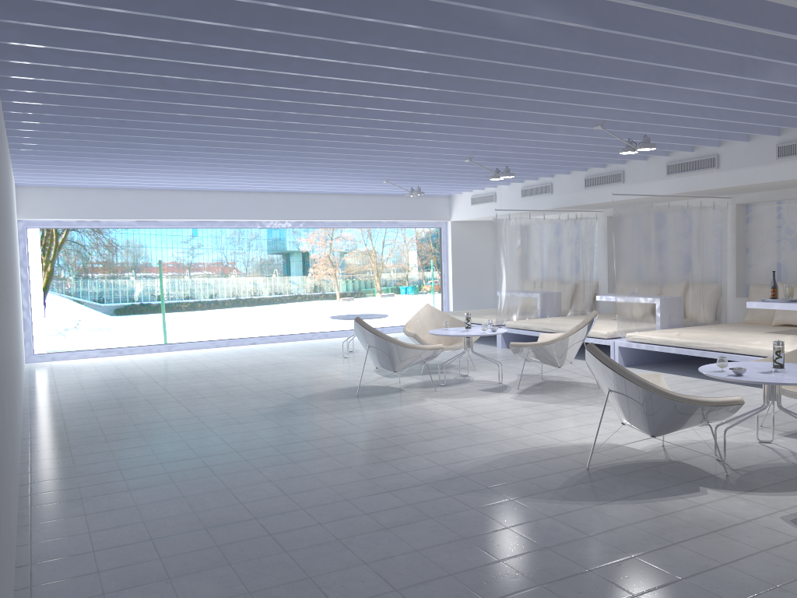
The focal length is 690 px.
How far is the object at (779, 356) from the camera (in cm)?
424.8
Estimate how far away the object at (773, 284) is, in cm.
725.3
